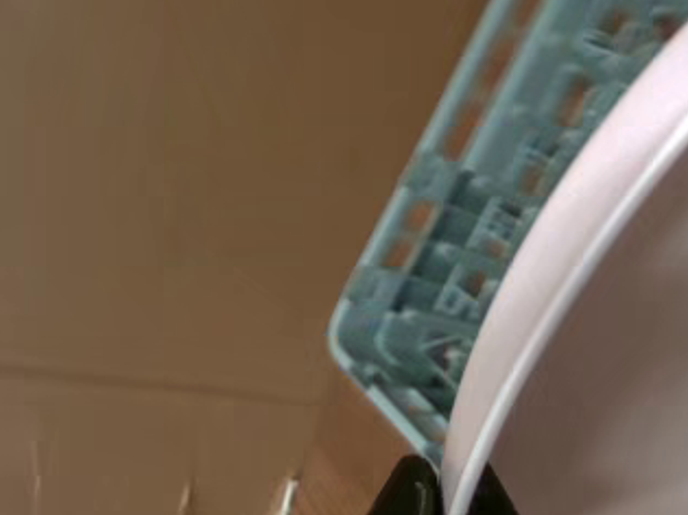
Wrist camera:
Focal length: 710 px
pixel [411, 326] observed depth = 552 millimeters
depth of pixel [359, 36] = 561 millimeters
proximity winner pixel [641, 465] vs pixel [38, 315] = pixel [641, 465]
spatial distance pixel [608, 199] to pixel [501, 22] = 448 millimeters
Distance (pixel [359, 36], pixel [330, 254]) = 184 millimeters
more remote of pixel [501, 22] and pixel [608, 199] = pixel [501, 22]
